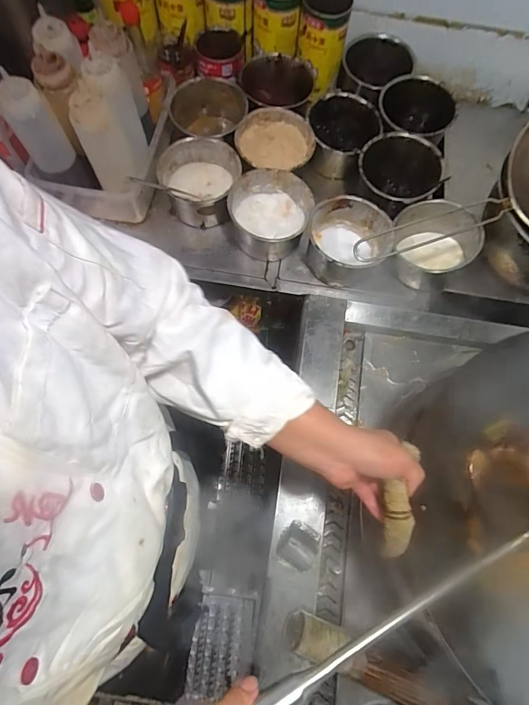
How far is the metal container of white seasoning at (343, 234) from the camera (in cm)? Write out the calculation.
Edges: (348, 195), (348, 287)
True size ~ 17.3 cm
Apparent size = 287 - 195 = 92 px
Focal length ~ 400 px
Distance = focal length * true size / apparent size = 400 * 17.3 / 92 = 75.2 cm
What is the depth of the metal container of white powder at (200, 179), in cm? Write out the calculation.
Edges: (198, 138), (199, 229)
True size ~ 17.8 cm
Apparent size = sqrt((199 - 198)**2 + (229 - 138)**2) = 91 px
Distance = focal length * true size / apparent size = 400 * 17.8 / 91 = 78.2 cm
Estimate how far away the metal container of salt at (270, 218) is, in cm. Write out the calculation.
Edges: (271, 169), (271, 261)
True size ~ 17.8 cm
Apparent size = 261 - 169 = 92 px
Distance = focal length * true size / apparent size = 400 * 17.8 / 92 = 77.4 cm
